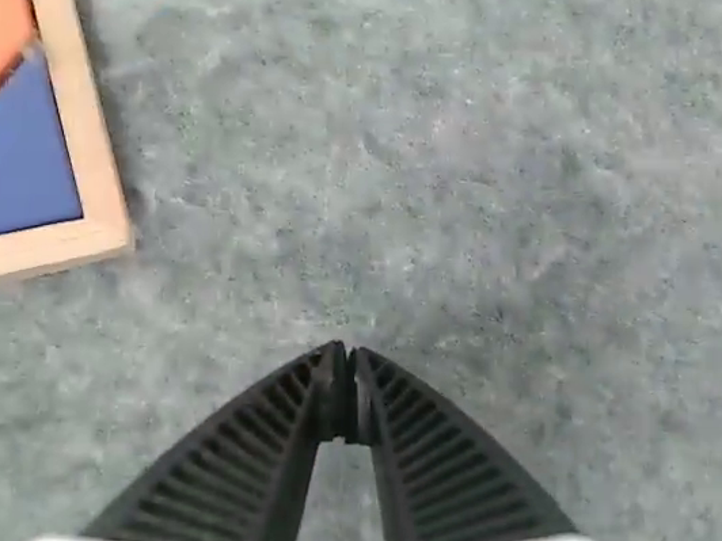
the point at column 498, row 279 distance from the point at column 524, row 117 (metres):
0.057
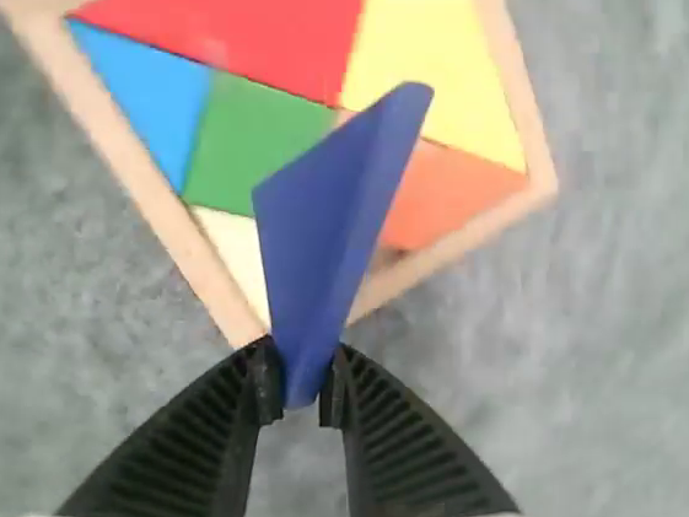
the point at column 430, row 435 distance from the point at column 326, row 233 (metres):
0.044
